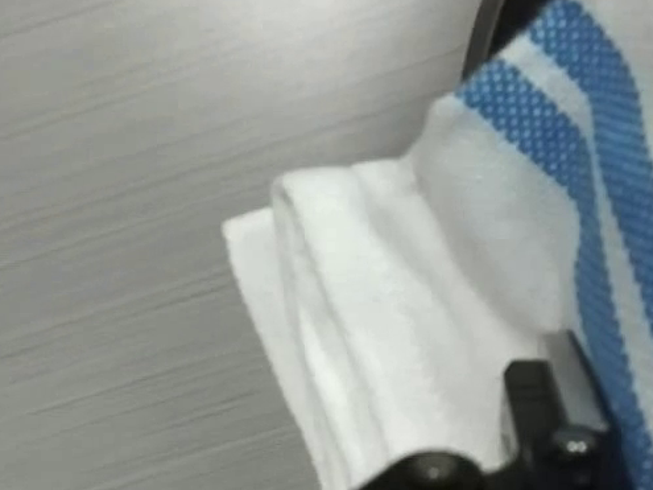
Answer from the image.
At what distance from the camera does the spot at (x=28, y=168) appear?
1) 0.583 m
2) 1.499 m
3) 0.363 m
4) 0.935 m
=> 3
Report the point-to-point distance between the spot at (x=201, y=420) and the spot at (x=28, y=168).
1) 0.164 m
2) 0.110 m
=> 2
Is the spot at (x=202, y=415) or is the spot at (x=432, y=326) the farther one from the camera?
1) the spot at (x=202, y=415)
2) the spot at (x=432, y=326)
=> 1
Distance of the spot at (x=131, y=29) from the lens?
1) 0.360 m
2) 0.778 m
=> 1
